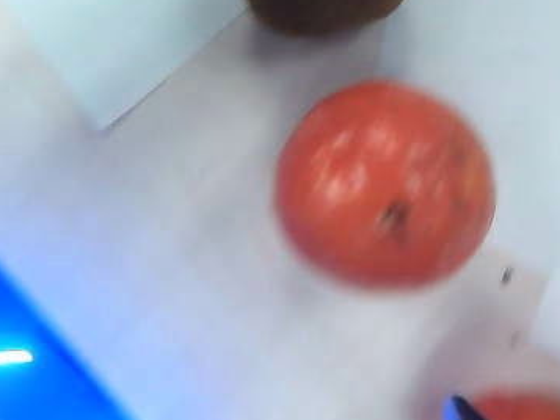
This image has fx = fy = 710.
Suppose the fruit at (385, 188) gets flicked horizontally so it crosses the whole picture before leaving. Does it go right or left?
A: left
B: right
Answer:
A: left
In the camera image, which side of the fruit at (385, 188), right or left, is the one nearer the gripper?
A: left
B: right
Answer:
A: left
